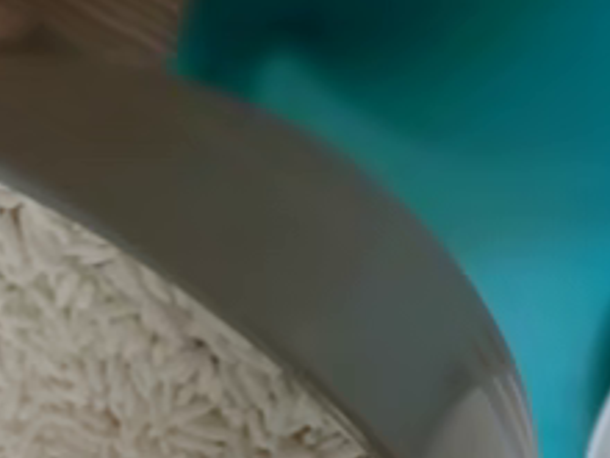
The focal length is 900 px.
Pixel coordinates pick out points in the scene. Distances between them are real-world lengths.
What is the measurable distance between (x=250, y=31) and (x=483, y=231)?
66 millimetres

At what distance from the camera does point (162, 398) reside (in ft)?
0.443

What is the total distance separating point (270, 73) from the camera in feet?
0.674

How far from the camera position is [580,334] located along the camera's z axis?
216mm

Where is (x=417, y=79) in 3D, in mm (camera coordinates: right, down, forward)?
(24, -32, 197)

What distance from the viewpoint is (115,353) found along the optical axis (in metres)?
0.134

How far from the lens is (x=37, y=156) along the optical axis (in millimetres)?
77

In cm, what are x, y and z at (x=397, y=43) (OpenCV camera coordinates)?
(2.0, -3.8, 19.4)

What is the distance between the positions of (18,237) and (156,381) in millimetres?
26

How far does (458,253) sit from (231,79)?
0.063m

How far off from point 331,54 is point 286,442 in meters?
0.094

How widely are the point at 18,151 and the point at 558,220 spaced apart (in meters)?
0.149

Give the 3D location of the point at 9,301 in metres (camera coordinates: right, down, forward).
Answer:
(-0.038, 0.010, 0.133)

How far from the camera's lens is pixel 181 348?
13.2 cm

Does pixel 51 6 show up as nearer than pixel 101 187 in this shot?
No

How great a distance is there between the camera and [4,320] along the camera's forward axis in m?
0.134

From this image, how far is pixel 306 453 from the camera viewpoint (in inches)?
5.26

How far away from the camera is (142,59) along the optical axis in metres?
0.215

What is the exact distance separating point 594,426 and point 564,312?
3.8 centimetres
